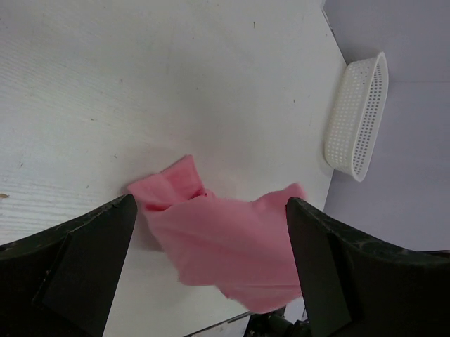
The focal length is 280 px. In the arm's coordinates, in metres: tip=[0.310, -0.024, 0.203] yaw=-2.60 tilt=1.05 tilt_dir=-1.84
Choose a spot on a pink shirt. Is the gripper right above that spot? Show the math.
Pink shirt: at (225, 239)
Going straight down, the gripper lands at: (64, 159)
Gap right in the image ≈ 0.087 m
Gap up in the image ≈ -0.077 m
Image right, in the arm's axes = (cos(yaw), sin(yaw)) = (cos(-2.60), sin(-2.60)) = (-0.857, -0.516)
Image up, in the arm's axes = (-sin(yaw), cos(yaw)) = (0.516, -0.857)
Move = gap right · image right + gap up · image up = 0.087 · (-0.857, -0.516) + (-0.077) · (0.516, -0.857) = (-0.114, 0.021) m
New position = tip + move = (0.310, -0.024) + (-0.114, 0.021) = (0.196, -0.003) m
Distance to move = √((-0.114)² + 0.021²) = 0.116 m
Lined up (within 0.02 m)? 0.116 ≥ 0.02, so no
